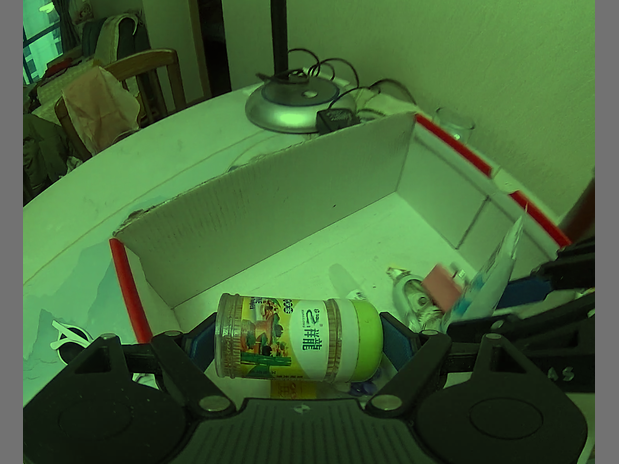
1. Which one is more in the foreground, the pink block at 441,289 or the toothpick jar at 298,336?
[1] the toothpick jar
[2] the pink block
[1] the toothpick jar
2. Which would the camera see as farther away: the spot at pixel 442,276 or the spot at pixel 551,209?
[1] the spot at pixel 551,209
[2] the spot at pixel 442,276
[1] the spot at pixel 551,209
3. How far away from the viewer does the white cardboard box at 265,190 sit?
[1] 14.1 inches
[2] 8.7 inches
[2] 8.7 inches
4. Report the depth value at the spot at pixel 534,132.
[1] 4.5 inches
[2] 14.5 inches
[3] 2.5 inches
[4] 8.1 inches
[2] 14.5 inches
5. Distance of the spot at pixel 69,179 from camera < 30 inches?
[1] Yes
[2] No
[1] Yes
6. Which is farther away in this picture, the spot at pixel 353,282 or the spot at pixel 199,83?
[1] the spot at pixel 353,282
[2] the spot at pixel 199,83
[2] the spot at pixel 199,83
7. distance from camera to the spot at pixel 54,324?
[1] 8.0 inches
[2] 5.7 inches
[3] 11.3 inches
[1] 8.0 inches
